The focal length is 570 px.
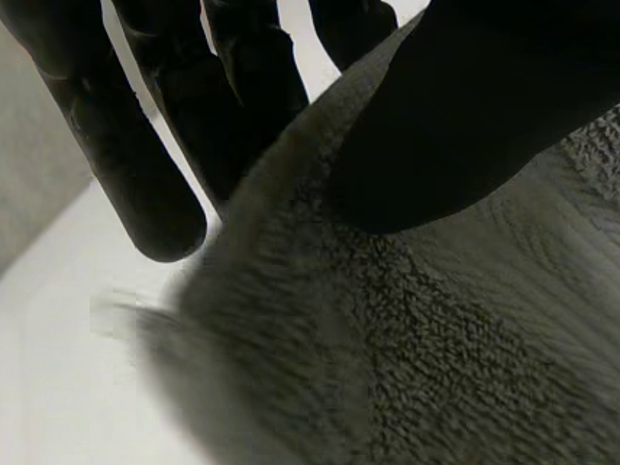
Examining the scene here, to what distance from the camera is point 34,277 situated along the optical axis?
2.044 ft

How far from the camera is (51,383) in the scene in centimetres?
45.3

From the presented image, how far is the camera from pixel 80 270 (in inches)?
21.82

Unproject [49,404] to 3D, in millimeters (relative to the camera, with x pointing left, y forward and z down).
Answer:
(200, 434, 133)

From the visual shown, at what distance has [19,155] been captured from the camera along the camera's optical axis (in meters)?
0.663

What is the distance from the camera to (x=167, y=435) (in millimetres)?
333

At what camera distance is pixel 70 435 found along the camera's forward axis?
0.393 meters

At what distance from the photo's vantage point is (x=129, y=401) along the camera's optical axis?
374 millimetres

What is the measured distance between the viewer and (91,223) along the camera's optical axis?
2.012 feet

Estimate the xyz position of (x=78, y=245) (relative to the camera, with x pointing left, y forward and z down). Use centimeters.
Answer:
(24.1, 59.8, 1.4)

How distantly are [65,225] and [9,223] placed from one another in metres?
0.077

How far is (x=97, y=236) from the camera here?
57.8 cm

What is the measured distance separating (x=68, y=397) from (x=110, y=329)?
58 millimetres

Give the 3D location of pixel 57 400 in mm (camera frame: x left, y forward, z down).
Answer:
(193, 432, 128)
